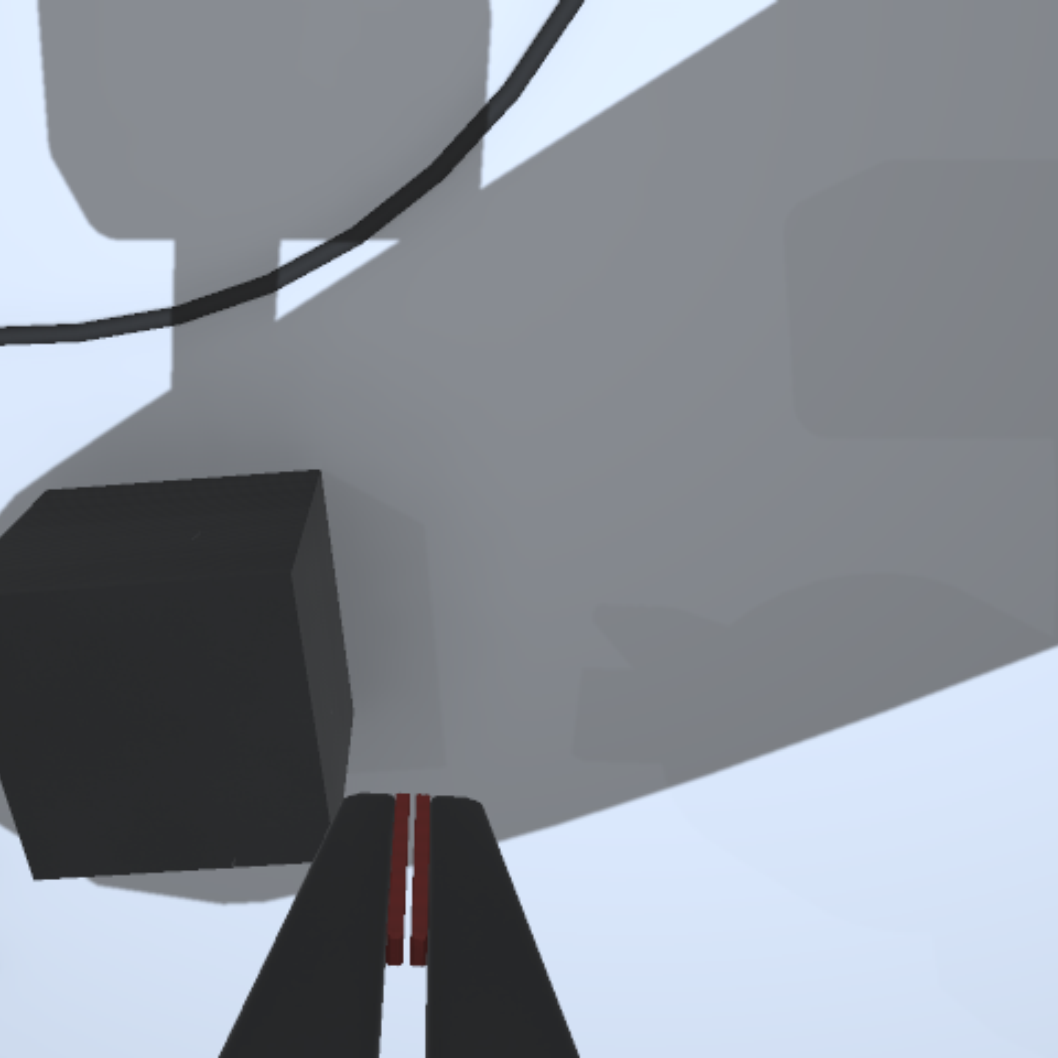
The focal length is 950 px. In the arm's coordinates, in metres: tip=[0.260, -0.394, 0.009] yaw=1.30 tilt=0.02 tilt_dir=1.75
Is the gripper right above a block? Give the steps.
Block: at (162, 673)
Where the gripper would land: (418, 500)
Error right in the image ≈ -0.041 m
Error up in the image ≈ -0.013 m
Image right, in the arm's axes = (cos(yaw), sin(yaw)) = (cos(1.30), sin(1.30)) = (0.267, 0.964)
Image up, in the arm's axes = (-sin(yaw), cos(yaw)) = (-0.964, 0.267)
Move = error right · image right + error up · image up = -0.041 · (0.267, 0.964) + (-0.013) · (-0.964, 0.267) = (0.002, -0.043) m
Target = tip + move = (0.260, -0.394) + (0.002, -0.043) = (0.262, -0.437) m
Length of the move = √(0.002² + (-0.043)²) = 0.043 m
Lined up (within 0.02 m)? 0.043 ≥ 0.02, so no
